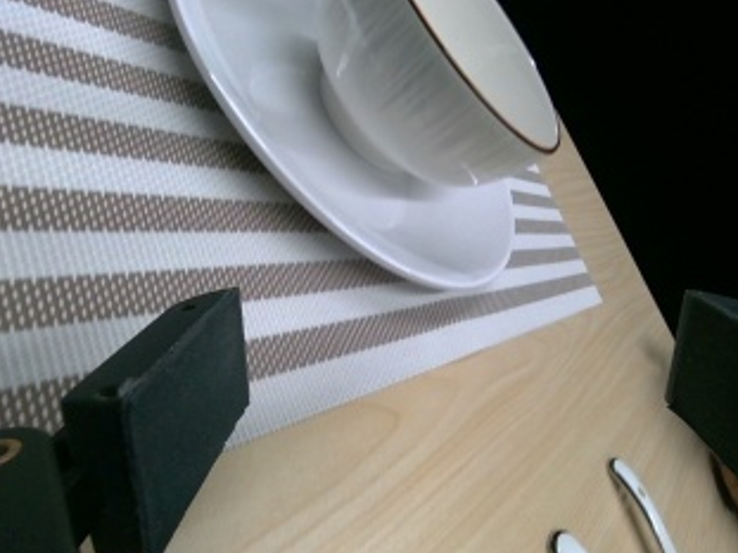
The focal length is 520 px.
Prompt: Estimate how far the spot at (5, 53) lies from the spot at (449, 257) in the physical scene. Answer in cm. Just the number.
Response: 16.0

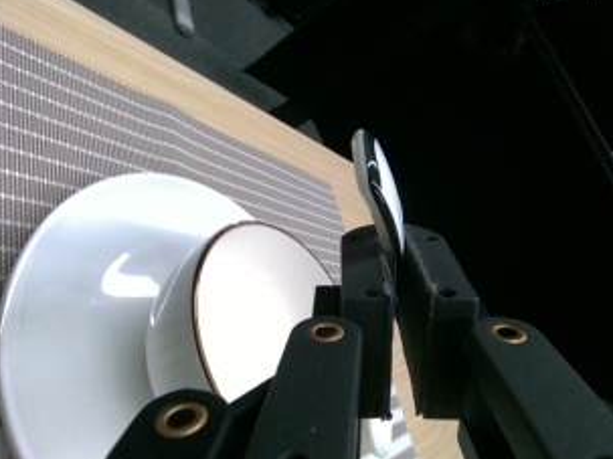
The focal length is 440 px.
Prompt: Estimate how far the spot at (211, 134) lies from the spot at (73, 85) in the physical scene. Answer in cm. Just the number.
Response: 10.7

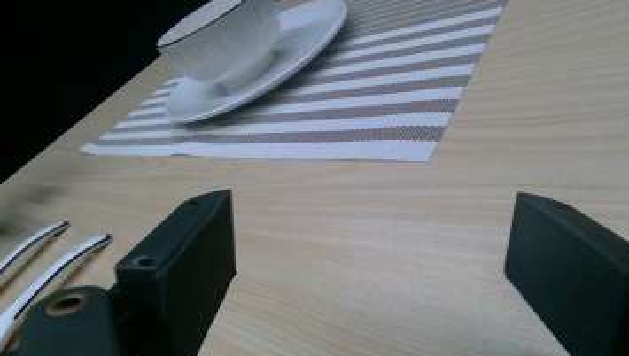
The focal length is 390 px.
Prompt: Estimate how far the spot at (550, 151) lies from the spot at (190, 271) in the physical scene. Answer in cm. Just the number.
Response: 14.3

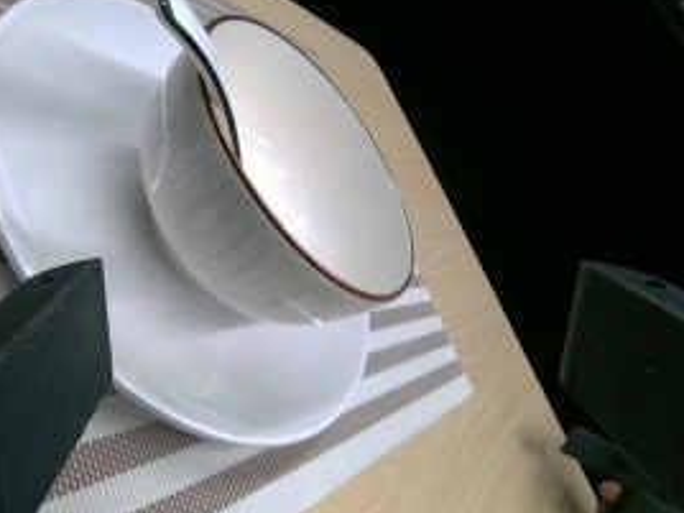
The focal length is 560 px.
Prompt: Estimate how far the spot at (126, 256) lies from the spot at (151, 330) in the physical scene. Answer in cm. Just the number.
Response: 2.9

